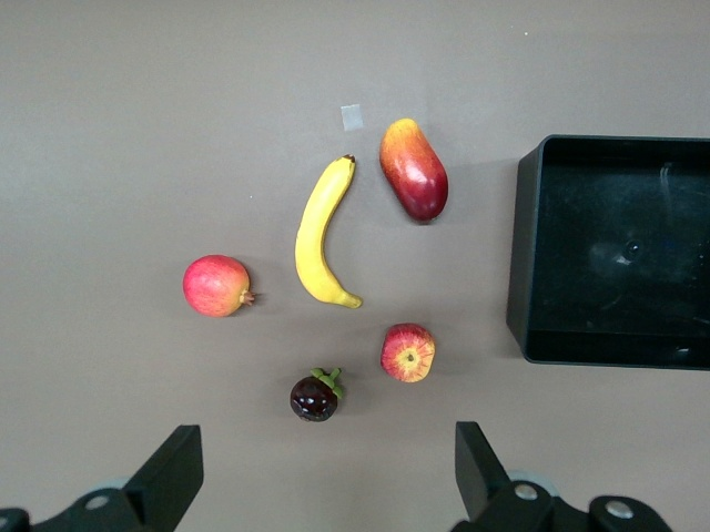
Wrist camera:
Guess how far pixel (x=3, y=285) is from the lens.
23.1 inches
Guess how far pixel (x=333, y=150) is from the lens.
21.2 inches
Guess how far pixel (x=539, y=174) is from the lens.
17.3 inches
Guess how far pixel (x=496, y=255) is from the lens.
21.6 inches
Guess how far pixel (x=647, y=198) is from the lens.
20.7 inches
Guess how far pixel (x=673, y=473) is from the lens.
22.8 inches
